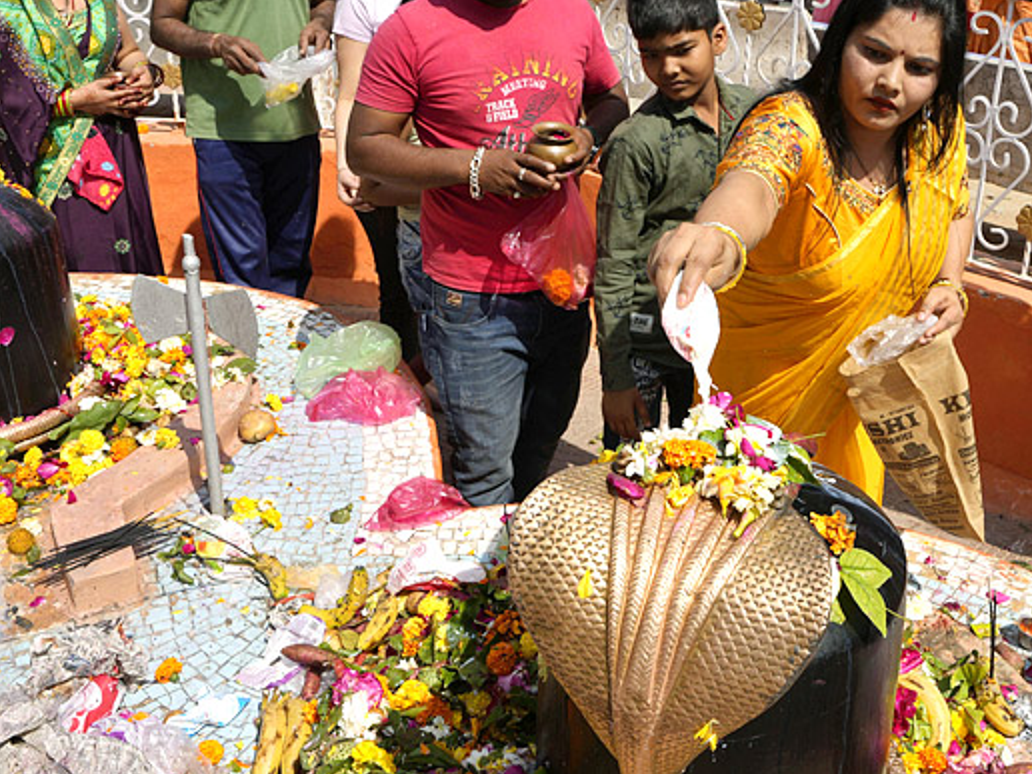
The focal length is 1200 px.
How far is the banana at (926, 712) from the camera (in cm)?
220.9
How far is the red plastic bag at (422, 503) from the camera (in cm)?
304.3
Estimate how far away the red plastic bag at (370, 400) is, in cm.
364.8
